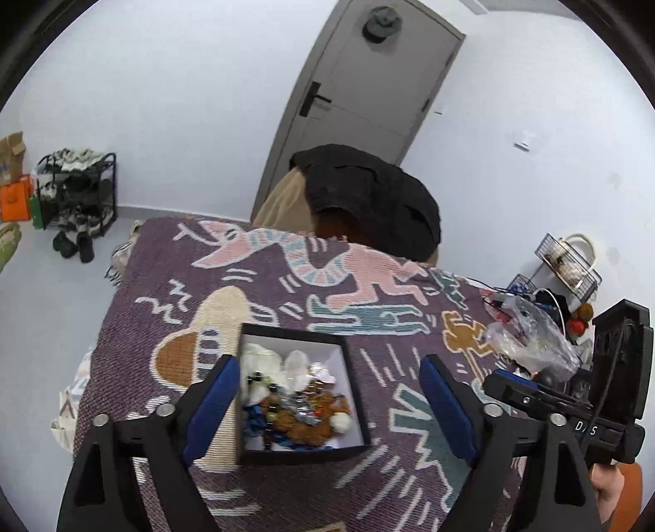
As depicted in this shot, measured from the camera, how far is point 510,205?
3.011 ft

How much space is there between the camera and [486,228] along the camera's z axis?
3.414 ft

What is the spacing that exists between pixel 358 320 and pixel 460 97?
63.77 inches

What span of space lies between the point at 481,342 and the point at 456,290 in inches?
6.12

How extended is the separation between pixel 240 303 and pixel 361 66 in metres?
1.582

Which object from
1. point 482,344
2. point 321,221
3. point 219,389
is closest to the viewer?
point 219,389

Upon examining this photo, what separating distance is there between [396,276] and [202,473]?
0.465 metres

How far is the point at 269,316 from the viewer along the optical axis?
0.306m

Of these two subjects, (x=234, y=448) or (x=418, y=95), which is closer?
(x=234, y=448)

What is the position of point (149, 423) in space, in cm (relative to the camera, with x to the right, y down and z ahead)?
(-6.1, 5.1, 5.8)

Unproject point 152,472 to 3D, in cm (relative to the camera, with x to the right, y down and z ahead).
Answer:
(-4.9, 5.5, 4.0)

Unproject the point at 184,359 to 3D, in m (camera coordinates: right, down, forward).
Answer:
(-0.143, 0.090, 0.215)

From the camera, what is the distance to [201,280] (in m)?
0.308

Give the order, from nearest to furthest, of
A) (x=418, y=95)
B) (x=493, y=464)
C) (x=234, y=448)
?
(x=493, y=464) → (x=234, y=448) → (x=418, y=95)

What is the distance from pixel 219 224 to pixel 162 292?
155 mm

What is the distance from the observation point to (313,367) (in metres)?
0.242

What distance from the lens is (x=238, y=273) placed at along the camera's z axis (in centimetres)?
34.5

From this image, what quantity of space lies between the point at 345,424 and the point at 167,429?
0.522 ft

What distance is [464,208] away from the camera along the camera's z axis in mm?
1177

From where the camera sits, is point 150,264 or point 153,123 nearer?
point 150,264

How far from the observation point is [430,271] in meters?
0.562

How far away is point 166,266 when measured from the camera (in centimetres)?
29.5

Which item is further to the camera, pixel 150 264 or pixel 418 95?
pixel 418 95
